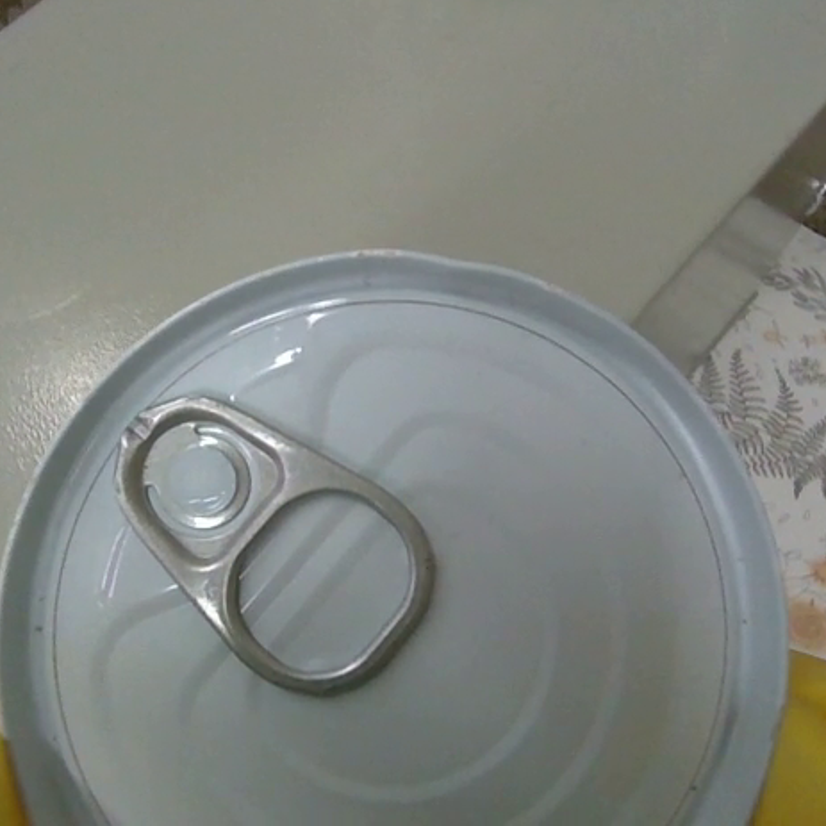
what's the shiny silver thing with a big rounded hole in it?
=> it's a metal pull tab for opening a can.
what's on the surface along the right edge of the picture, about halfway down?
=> a fern and floral print
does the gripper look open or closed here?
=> you can't really tell, since only bits of yellow show at the bottom edges and no clear gripper fingers are in view.
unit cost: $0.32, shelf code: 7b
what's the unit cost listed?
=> the unit cost is $0.32.
